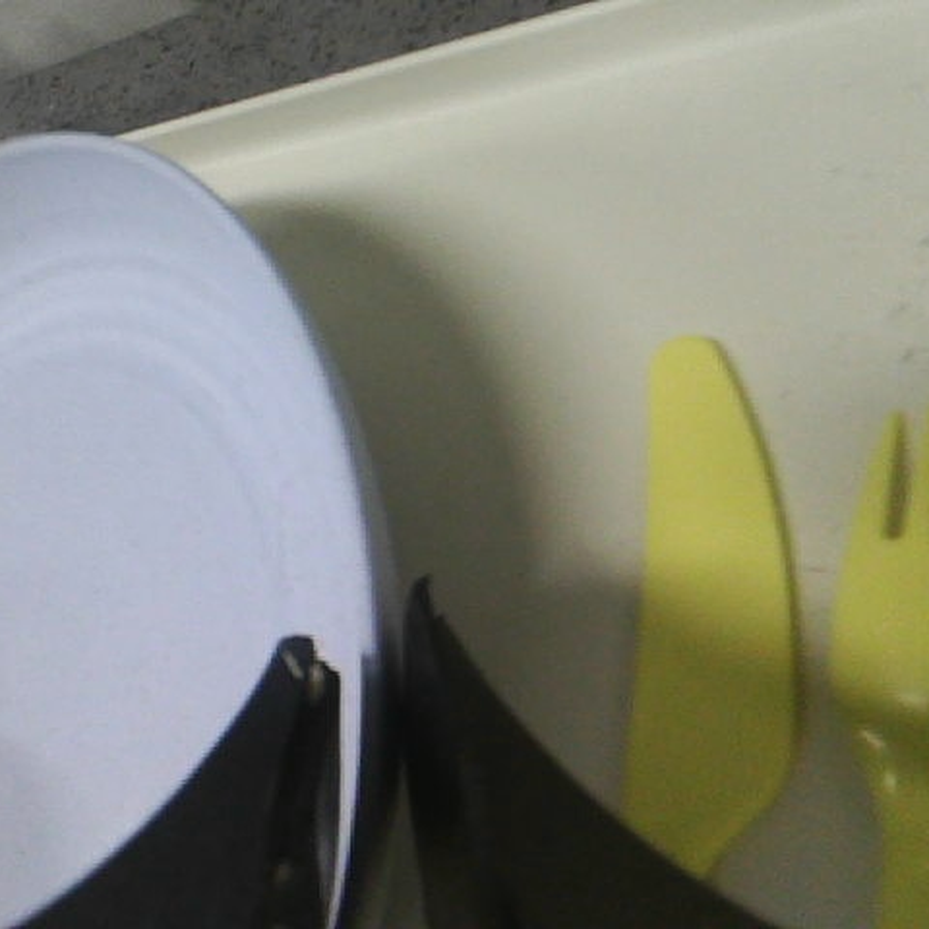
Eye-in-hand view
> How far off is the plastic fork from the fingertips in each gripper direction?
6.8 centimeters to the right, 0.6 centimeters up and 1.0 centimeters forward
